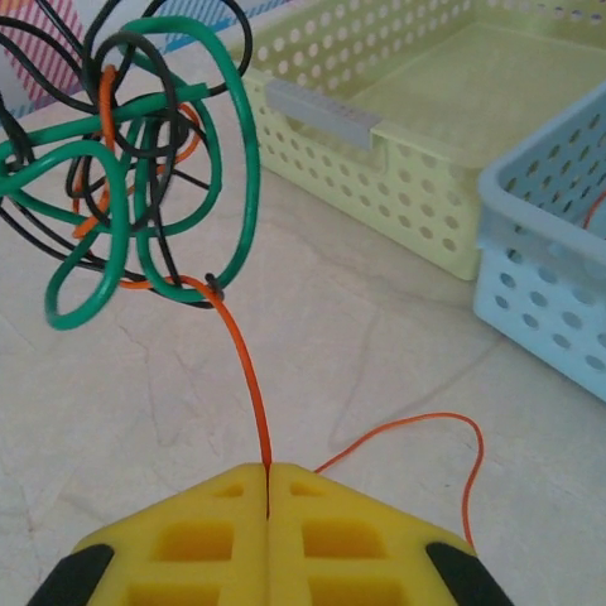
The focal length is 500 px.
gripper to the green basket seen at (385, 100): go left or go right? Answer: Easy: right.
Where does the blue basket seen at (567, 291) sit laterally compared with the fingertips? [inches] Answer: It's 4.5 inches right.
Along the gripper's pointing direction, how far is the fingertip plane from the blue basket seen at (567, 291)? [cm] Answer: Around 10.1 centimetres forward.
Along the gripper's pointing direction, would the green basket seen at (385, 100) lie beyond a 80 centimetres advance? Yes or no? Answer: No
